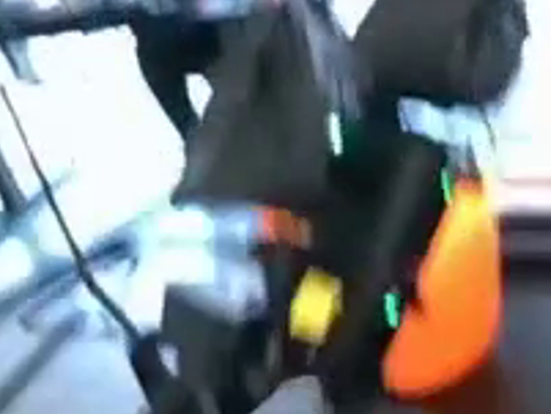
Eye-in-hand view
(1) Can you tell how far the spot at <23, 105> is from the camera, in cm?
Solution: 395.3cm
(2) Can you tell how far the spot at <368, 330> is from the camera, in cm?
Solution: 36.3cm
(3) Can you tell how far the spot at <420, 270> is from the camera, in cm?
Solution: 37.8cm
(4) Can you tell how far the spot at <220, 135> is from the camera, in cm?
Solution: 34.4cm
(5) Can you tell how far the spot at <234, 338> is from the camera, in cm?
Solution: 34.7cm
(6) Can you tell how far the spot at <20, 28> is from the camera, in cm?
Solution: 240.1cm
